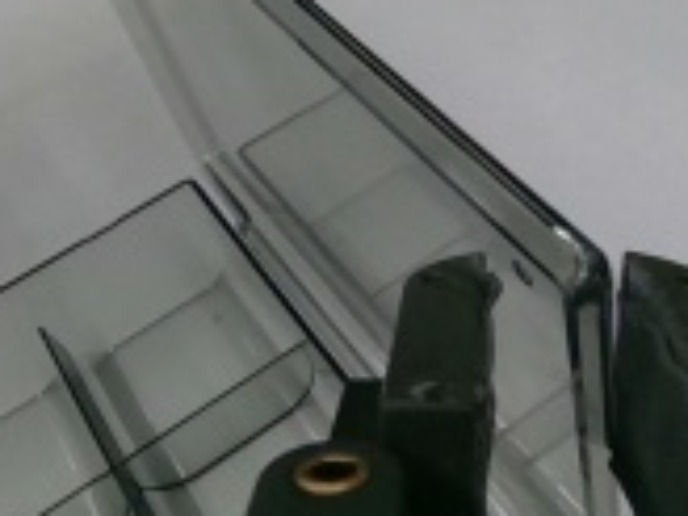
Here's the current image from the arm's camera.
> Need to know the nearer one: the point at (140, 409) or the point at (484, 86). Format: JSON
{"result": "point at (140, 409)"}
> If I'm looking through this camera, how far away is the point at (31, 371) (inches)? Format: JSON
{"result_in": 11.6}
> Of the two, the point at (643, 463) and the point at (278, 413), which is closest to the camera? Format: JSON
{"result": "point at (643, 463)"}
